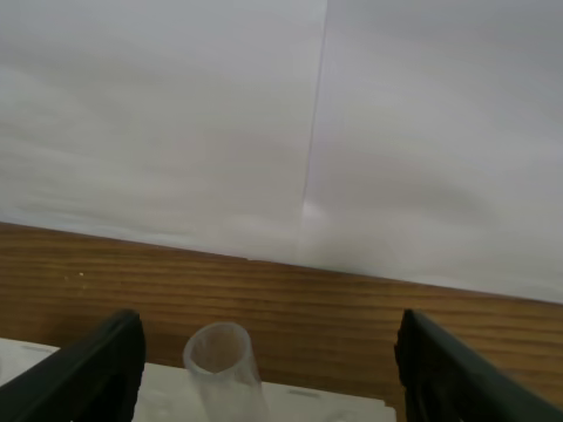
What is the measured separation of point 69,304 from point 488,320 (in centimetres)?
28.3

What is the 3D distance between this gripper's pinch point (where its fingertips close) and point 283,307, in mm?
163

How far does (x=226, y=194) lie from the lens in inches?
9.76

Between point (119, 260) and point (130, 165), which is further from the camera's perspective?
point (119, 260)

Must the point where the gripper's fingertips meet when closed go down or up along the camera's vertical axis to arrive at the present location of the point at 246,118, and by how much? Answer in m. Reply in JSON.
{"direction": "up", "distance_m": 0.081}

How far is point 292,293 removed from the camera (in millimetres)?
267

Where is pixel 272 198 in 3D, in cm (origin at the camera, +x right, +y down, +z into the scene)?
(-0.6, -0.8, 24.5)

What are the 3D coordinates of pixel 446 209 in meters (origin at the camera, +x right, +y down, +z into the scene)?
(0.098, -0.001, 0.232)

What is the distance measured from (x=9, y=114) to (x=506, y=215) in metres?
0.31

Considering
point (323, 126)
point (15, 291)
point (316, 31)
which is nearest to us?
point (316, 31)

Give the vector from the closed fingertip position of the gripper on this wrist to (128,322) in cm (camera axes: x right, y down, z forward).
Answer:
(-3.3, -0.5, -0.9)

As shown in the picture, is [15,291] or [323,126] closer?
[323,126]

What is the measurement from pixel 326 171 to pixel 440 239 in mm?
91

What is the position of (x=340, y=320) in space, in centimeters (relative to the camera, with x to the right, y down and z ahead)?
(3.9, 7.2, 25.4)

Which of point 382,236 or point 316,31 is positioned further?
point 382,236

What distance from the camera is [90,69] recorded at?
0.20 metres

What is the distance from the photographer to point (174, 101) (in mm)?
206

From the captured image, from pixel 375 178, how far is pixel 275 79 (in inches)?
3.20

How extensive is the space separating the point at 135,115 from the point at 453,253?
0.22 m

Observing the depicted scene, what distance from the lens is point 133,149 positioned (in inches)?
9.25

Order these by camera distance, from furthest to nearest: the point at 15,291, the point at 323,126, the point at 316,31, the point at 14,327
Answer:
the point at 15,291, the point at 14,327, the point at 323,126, the point at 316,31

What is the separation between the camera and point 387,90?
187 mm

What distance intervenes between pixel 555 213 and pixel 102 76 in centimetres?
26.6

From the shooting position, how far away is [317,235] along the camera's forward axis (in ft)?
0.86

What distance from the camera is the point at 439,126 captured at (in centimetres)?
19.6

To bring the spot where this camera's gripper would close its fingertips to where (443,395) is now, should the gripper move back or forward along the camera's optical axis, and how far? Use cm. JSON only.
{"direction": "back", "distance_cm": 2.8}

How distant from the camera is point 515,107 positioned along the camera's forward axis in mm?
186
